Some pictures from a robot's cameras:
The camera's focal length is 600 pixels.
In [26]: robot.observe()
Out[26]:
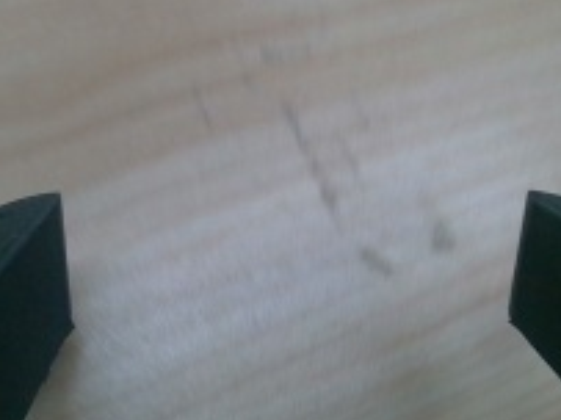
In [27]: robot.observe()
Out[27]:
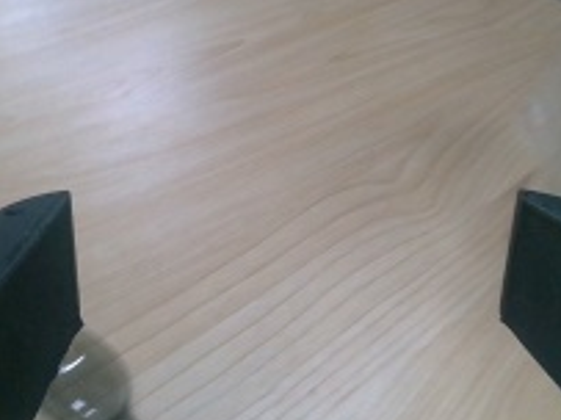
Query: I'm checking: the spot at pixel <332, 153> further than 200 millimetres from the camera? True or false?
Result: true
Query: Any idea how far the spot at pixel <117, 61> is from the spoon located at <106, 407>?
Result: 238 millimetres
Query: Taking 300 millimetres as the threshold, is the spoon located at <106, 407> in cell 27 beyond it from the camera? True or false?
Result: false
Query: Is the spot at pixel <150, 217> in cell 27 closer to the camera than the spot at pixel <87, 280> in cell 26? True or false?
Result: false
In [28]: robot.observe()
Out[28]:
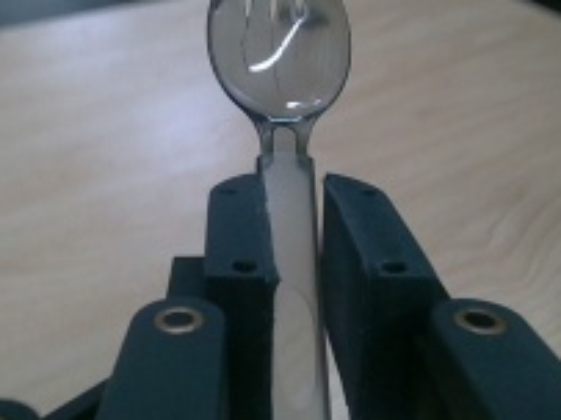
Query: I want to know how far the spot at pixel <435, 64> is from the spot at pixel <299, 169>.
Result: 412 millimetres
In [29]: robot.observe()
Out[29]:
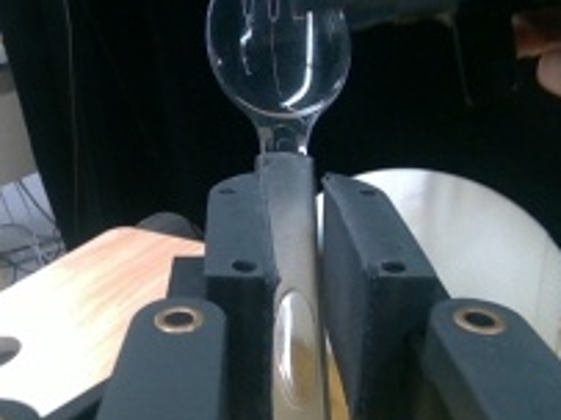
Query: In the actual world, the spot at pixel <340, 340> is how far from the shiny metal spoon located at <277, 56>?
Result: 57 millimetres
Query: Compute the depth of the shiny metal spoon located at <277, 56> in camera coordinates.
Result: 117 millimetres
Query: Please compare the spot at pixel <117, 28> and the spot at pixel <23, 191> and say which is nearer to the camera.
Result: the spot at pixel <117, 28>
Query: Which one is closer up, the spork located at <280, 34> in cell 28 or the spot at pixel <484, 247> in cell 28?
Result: the spork located at <280, 34> in cell 28
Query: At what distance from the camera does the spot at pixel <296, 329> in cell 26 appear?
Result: 120 millimetres
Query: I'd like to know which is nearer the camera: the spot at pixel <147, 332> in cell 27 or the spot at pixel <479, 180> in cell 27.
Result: the spot at pixel <147, 332> in cell 27
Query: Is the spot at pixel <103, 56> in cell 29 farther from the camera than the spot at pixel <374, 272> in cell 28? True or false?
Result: true
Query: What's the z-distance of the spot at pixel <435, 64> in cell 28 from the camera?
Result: 486 millimetres
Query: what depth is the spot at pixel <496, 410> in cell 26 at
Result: 124 millimetres
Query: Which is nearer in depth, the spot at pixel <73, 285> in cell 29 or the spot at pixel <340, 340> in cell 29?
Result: the spot at pixel <340, 340> in cell 29
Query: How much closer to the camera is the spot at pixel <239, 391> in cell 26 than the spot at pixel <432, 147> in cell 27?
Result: 242 millimetres
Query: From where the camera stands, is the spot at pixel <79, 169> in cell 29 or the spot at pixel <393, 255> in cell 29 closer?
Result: the spot at pixel <393, 255> in cell 29
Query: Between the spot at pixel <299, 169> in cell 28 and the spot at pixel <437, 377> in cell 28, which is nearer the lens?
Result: the spot at pixel <437, 377> in cell 28
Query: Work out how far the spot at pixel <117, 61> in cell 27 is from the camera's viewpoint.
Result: 375 millimetres
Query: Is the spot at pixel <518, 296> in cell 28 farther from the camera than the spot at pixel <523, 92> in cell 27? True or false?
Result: false
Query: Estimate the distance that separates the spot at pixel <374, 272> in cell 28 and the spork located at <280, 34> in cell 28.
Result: 62 millimetres
